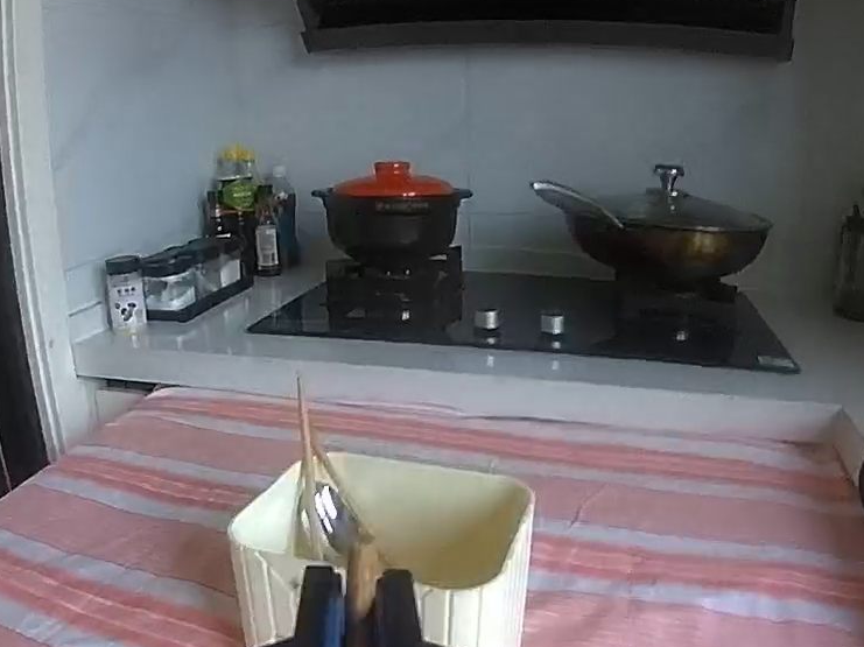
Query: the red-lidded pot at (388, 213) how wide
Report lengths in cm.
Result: 21.3 centimetres.
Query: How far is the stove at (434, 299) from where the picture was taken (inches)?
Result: 41.6 inches.
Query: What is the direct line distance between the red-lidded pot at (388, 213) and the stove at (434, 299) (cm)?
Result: 14.5 centimetres.
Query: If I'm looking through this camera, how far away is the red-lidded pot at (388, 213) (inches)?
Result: 39.9 inches.
